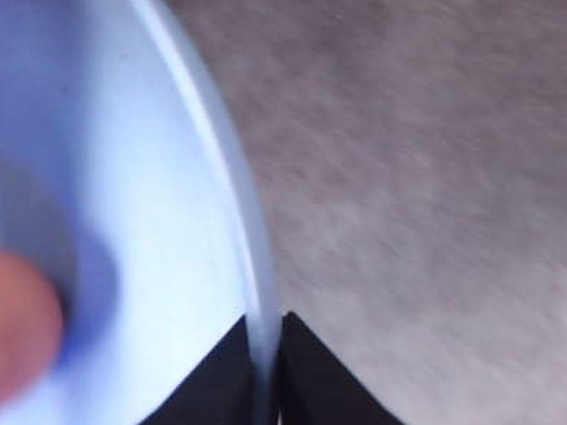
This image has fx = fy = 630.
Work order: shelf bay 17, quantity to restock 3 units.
Is the plate at (16, 83) at less than 10 inches from the camera? Return a boolean.
True
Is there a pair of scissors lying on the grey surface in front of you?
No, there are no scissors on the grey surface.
what is distance of point (560, 34) to the camera
Answer in inches.
7.8
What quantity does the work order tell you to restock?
3 units
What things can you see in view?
A pale blue dish-like object, a rounded reddish-orange object, a mottled grey surface and black gripper tips.
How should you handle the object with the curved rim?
Grip it gently by the rim and keep it level so nothing on it tips or rolls off.
